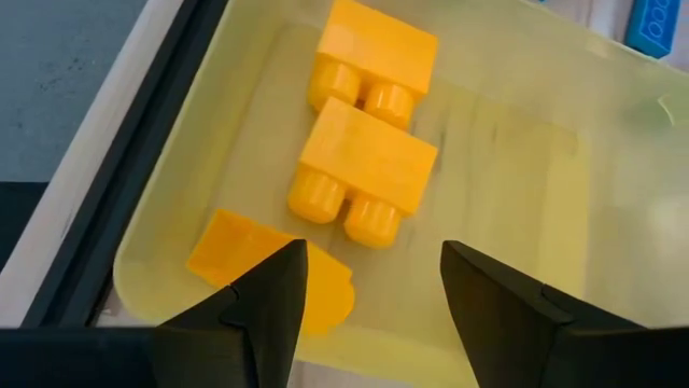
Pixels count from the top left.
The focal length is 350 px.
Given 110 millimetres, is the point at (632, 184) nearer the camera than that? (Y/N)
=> N
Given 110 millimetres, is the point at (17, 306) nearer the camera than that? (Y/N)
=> N
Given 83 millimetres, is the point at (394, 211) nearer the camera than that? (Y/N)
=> N
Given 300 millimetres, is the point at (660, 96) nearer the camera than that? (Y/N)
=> Y
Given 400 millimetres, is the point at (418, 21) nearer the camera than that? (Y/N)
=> Y
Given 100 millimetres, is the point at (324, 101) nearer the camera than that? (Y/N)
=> N
